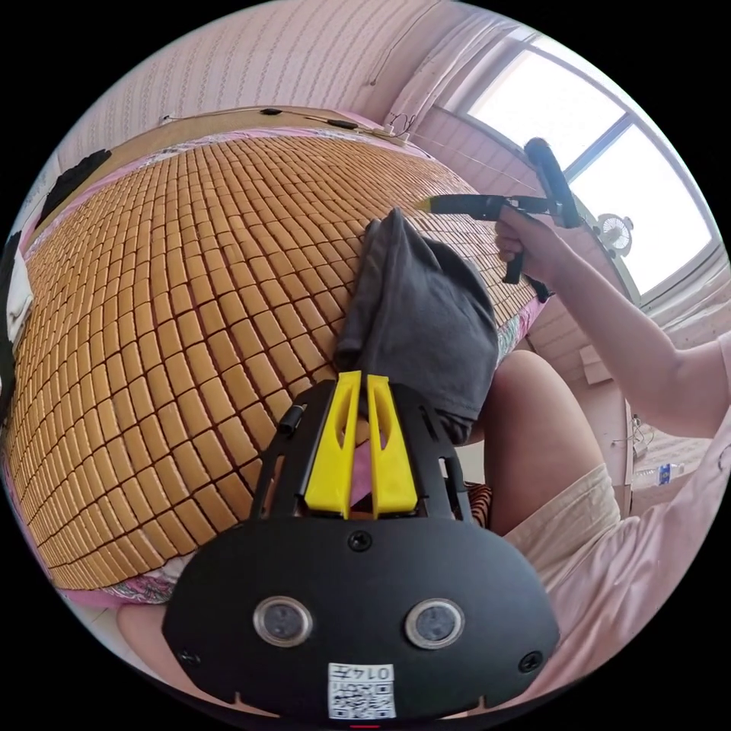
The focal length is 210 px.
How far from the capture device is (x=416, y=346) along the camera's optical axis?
27.6 cm

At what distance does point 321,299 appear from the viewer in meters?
0.25

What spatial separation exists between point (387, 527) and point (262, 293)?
25.9cm

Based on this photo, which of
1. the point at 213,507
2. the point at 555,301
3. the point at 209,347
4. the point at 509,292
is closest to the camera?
the point at 213,507

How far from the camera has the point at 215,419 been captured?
0.17 m

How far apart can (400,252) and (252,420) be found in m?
0.32

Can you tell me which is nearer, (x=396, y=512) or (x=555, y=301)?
(x=396, y=512)

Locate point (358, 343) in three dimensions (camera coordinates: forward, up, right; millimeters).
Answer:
(248, 33, -12)

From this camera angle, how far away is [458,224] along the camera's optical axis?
0.52 m

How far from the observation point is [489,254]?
0.52 m

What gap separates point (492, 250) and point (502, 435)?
1.857 feet

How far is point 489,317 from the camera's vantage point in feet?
1.19

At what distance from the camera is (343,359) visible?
236 millimetres

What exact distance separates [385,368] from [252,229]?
290 millimetres

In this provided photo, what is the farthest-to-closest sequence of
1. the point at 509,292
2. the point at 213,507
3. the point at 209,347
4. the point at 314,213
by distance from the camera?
the point at 509,292
the point at 314,213
the point at 209,347
the point at 213,507

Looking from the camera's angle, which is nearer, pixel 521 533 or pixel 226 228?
pixel 521 533

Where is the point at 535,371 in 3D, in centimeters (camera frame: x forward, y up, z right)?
(34.8, -0.1, 33.1)

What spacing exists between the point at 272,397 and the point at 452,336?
26.4 centimetres

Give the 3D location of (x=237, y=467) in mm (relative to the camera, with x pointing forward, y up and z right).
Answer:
(162, -87, -119)

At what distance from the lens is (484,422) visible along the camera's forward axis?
1.273 feet

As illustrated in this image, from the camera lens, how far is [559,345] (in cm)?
136.9

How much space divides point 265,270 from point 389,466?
10.67 inches

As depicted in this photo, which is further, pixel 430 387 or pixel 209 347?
pixel 430 387
